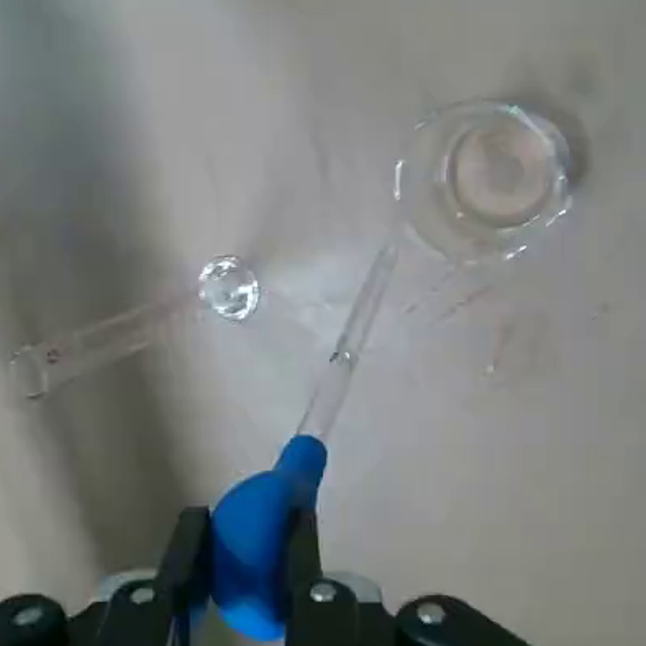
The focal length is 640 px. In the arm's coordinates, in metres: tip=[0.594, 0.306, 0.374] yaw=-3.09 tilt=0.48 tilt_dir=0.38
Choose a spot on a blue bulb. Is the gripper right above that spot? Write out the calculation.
Blue bulb: at (250, 536)
Where the gripper would land: (496, 271)
Gap right in the image ≈ 0.007 m (measured in the arm's xy plane; from this camera angle, the point appears left of the landing spot)
Gap up in the image ≈ 0.010 m (measured in the arm's xy plane; from this camera angle, the point appears below the landing spot)
Image right, in the arm's axes = (cos(yaw), sin(yaw)) = (cos(-3.09), sin(-3.09)) = (-0.999, -0.052)
Image up, in the arm's axes = (-sin(yaw), cos(yaw)) = (0.052, -0.999)
Move = gap right × image right + gap up × image up = 0.007 × (-0.999, -0.052) + 0.010 × (0.052, -0.999) = (-0.006, -0.010) m
New position = tip + move = (0.594, 0.306) + (-0.006, -0.010) = (0.588, 0.296) m
Distance to move = √((-0.006)² + (-0.010)²) = 0.012 m
Lined up (within 0.02 m)? 0.012 < 0.02, so yes
